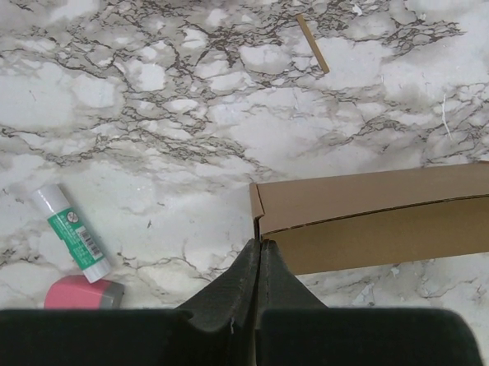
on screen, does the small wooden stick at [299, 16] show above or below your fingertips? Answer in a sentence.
In the image, the small wooden stick at [299, 16] is above the fingertips.

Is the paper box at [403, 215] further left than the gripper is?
no

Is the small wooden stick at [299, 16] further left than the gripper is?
no

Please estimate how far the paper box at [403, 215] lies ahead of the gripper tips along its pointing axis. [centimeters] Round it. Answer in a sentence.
Along the tool axis, the paper box at [403, 215] sits beyond the tool tip by 2cm.

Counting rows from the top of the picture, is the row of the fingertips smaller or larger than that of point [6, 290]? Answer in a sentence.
The row number is smaller for the fingertips.

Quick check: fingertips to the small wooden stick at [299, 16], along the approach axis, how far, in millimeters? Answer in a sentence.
Along the gripper's pointing direction, the small wooden stick at [299, 16] lies ahead of the fingertips by 210mm.

